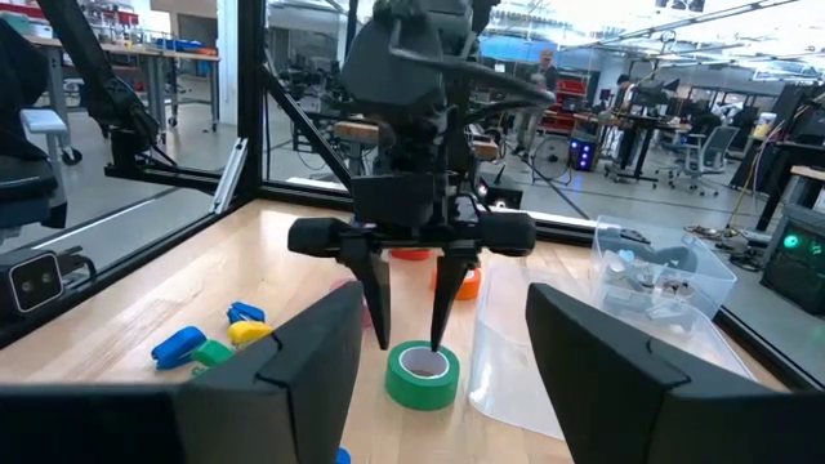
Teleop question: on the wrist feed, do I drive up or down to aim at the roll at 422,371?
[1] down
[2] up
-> 1
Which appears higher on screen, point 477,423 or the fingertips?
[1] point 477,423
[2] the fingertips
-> 2
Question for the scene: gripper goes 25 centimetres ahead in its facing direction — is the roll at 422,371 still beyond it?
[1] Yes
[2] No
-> 2
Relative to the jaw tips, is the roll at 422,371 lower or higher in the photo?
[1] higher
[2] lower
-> 2
